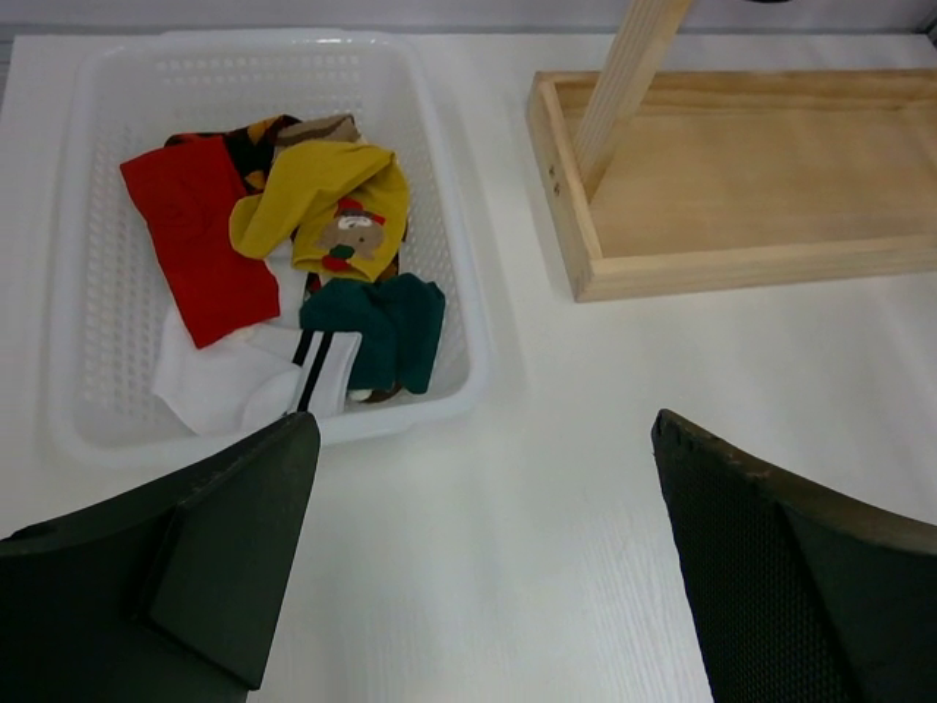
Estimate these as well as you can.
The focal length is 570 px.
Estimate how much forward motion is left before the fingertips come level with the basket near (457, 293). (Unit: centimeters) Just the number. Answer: 20.6
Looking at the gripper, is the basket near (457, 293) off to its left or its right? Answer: left
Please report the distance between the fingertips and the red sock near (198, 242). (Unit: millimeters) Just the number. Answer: 375
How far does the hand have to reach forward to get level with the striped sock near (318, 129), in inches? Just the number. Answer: 15.5
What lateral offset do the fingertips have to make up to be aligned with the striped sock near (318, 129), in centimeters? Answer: left 14.5
